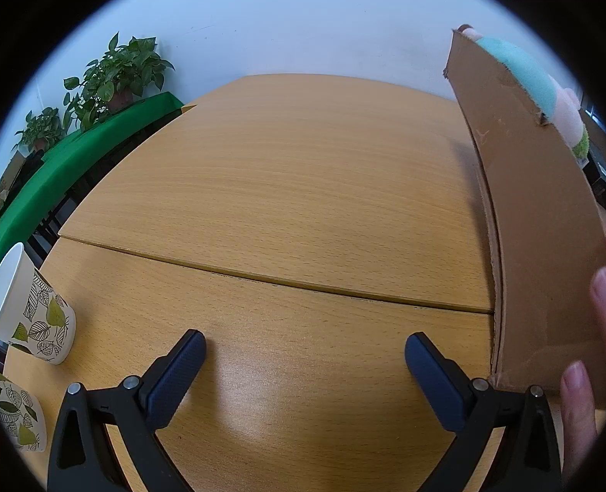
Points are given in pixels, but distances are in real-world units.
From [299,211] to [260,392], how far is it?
0.119 meters

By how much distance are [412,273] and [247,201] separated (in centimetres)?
12.7

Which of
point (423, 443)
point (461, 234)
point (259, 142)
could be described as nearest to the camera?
point (423, 443)

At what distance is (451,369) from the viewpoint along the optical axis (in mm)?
67

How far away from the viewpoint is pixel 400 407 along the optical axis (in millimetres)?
84

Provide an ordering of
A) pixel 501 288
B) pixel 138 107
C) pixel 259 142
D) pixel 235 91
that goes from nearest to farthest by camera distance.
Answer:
pixel 501 288
pixel 259 142
pixel 235 91
pixel 138 107

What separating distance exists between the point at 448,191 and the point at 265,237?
0.175 metres

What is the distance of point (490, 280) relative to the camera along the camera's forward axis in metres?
0.127

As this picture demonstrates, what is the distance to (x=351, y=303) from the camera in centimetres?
12.2

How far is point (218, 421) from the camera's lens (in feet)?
0.266

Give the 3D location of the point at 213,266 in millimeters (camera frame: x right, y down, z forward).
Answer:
(-55, 12, 137)

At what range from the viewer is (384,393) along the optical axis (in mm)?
90

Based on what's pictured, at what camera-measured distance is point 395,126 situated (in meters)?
0.296

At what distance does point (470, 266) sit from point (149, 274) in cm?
22.0

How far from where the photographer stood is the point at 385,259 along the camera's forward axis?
0.459 ft

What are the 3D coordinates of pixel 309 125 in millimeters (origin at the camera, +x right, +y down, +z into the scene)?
(8, -155, 277)

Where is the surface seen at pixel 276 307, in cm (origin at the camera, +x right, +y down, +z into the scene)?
(-1.4, 3.2, 12.0)

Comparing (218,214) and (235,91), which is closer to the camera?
(218,214)

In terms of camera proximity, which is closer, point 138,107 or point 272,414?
point 272,414

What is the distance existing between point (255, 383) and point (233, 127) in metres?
0.301

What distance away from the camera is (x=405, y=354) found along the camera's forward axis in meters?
0.098

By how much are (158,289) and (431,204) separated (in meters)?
0.214

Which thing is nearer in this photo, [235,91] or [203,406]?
[203,406]
